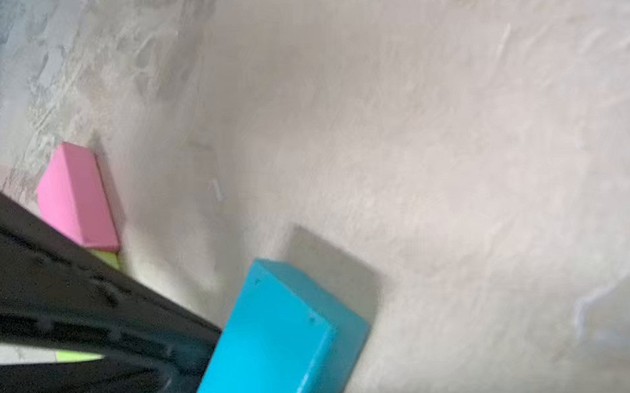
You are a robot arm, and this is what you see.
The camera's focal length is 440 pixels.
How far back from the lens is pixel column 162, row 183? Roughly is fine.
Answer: 168 mm
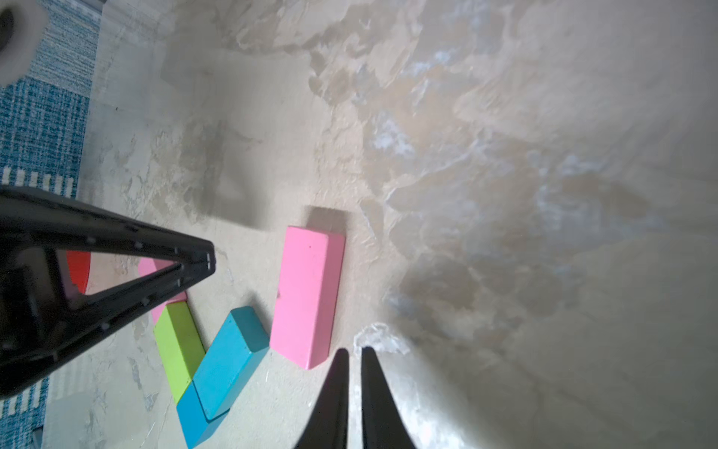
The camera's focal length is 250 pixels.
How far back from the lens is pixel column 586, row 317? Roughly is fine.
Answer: 80 mm
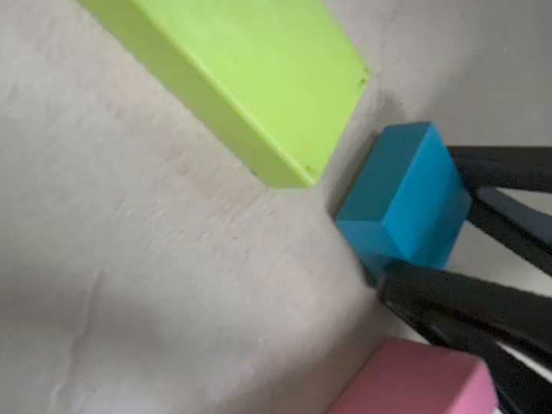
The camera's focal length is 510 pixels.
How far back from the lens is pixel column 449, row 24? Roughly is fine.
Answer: 145 mm
